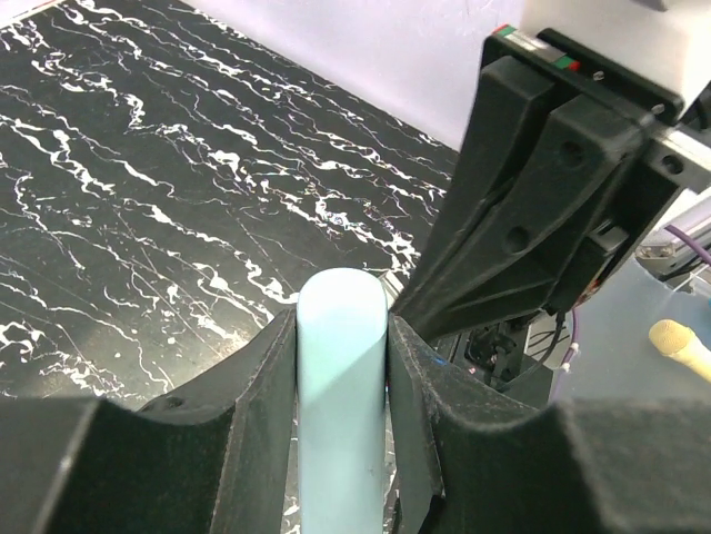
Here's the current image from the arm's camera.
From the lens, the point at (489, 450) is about 4.8 cm away.
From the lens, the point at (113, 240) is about 46.7 cm away.
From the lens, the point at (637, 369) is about 59.0 cm away.
